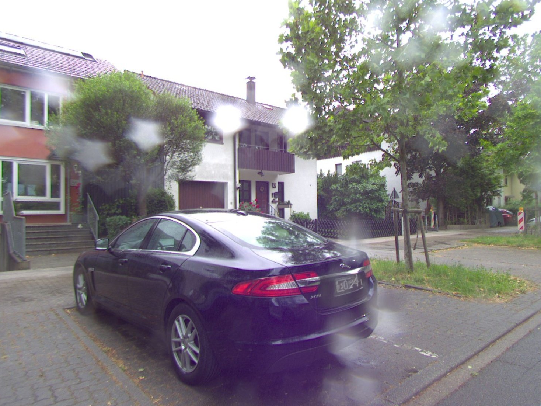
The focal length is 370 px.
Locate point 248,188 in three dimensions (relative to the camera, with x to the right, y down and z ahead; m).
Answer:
(-1.16, -0.73, 19.62)

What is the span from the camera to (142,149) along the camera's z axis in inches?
446

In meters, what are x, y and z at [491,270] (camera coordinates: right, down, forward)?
(4.73, 1.38, 7.78)

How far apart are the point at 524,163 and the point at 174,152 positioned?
13.9 m

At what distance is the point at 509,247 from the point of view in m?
13.4

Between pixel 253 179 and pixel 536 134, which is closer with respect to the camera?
pixel 536 134

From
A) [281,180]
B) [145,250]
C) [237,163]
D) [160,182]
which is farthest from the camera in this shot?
[281,180]

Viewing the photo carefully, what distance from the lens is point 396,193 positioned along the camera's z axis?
26.2m

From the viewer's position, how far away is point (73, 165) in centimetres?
1321

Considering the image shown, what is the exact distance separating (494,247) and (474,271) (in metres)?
7.38

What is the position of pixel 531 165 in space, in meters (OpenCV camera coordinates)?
(10.11, -1.38, 14.03)

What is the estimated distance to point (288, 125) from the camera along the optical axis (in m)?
8.53

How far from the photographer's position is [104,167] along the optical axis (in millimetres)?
11319

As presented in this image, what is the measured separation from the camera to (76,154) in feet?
36.4

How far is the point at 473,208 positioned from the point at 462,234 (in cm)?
908

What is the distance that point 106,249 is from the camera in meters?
4.67

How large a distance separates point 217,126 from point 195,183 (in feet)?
9.27

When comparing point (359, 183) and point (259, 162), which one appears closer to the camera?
point (259, 162)

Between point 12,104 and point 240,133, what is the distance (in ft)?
34.2

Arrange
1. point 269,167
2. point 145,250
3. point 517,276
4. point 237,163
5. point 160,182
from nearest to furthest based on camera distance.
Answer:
point 145,250
point 517,276
point 160,182
point 237,163
point 269,167

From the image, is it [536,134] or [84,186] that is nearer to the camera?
[84,186]

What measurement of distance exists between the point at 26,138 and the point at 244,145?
31.7 ft

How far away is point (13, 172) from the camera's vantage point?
45.4 ft
